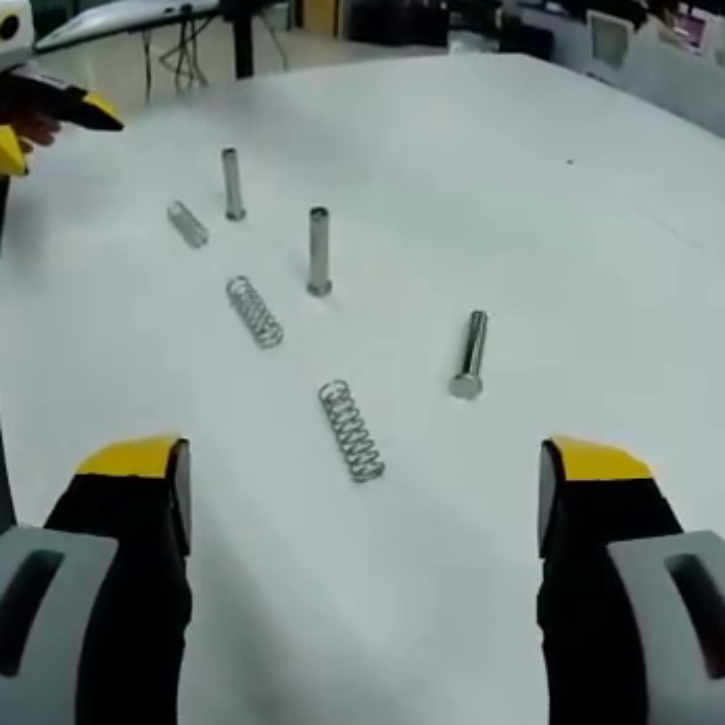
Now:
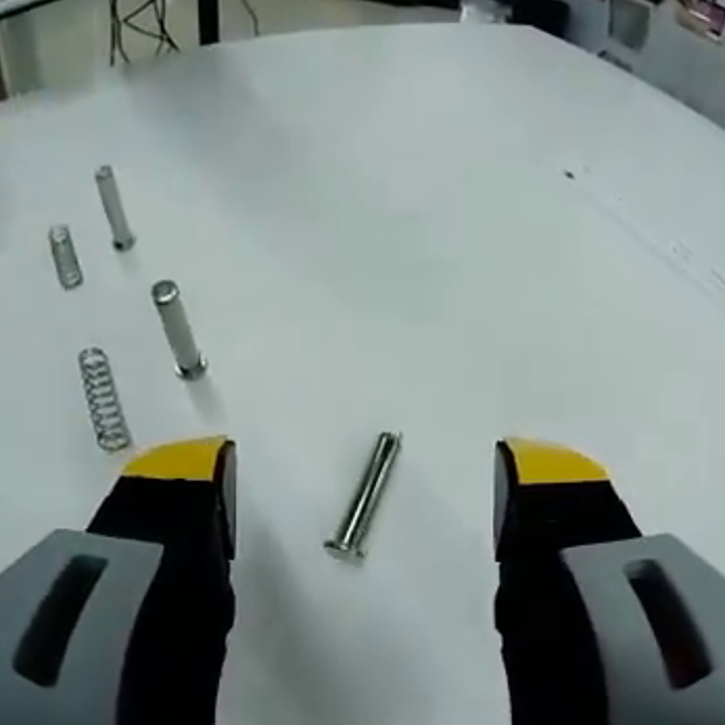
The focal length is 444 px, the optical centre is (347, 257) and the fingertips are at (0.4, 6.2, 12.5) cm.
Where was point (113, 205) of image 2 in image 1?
[233, 181]
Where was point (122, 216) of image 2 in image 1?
[237, 192]
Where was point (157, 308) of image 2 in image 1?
[310, 226]
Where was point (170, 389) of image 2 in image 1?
[304, 303]
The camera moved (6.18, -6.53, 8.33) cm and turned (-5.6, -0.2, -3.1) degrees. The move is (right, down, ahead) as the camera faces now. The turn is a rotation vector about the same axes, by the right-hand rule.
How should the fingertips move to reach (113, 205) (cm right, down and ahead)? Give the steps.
In image 1: (233, 181)
Lens distortion: too large to triangulate
Estimated depth ≈ 24.2 cm
Right of the camera ≈ -14.2 cm
Down from the camera ≈ -3.1 cm
From the fingertips = (right, down, depth) − fingertips = (-14.2, -3.1, 24.2) − (0.4, 6.2, 12.5) = (-14.6, -9.3, 11.7) cm
Between the fingers? no
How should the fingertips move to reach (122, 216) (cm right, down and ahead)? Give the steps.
In image 1: (237, 192)
Lens distortion: too large to triangulate
Estimated depth ≈ 25.2 cm
Right of the camera ≈ -14.1 cm
Down from the camera ≈ -2.6 cm
From the fingertips = (right, down, depth) − fingertips = (-14.1, -2.6, 25.2) − (0.4, 6.2, 12.5) = (-14.5, -8.8, 12.7) cm
Between the fingers? no
